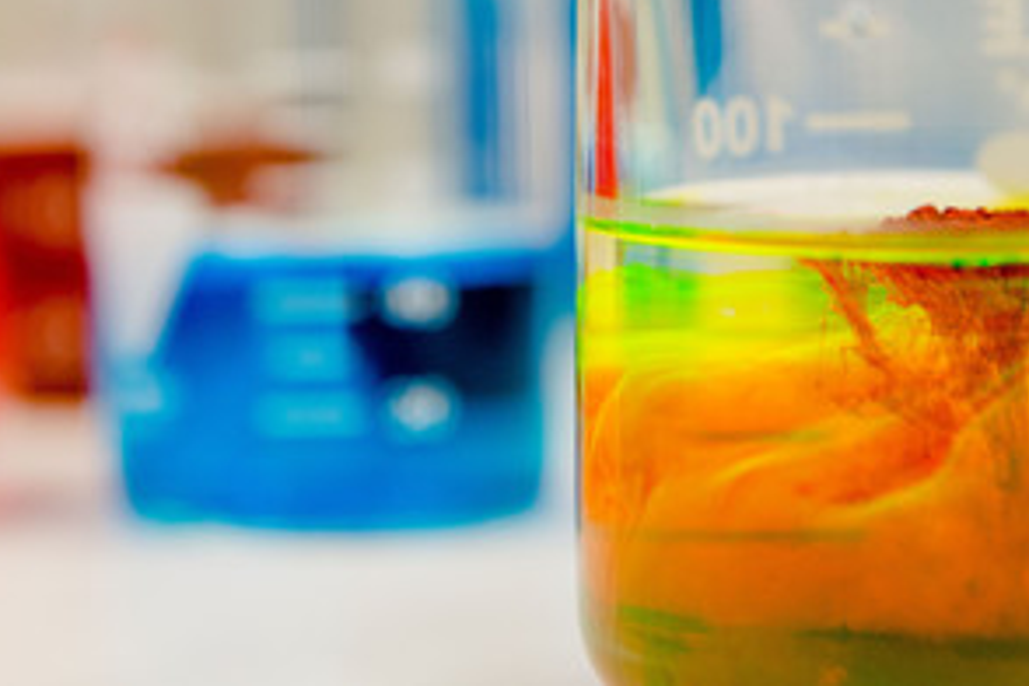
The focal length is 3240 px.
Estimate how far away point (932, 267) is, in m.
0.29
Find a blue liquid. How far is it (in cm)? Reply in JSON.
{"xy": [341, 390], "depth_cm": 38.1}
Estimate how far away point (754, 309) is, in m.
0.29
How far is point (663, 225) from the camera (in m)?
0.30
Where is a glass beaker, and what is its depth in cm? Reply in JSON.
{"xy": [334, 187], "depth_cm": 42.7}
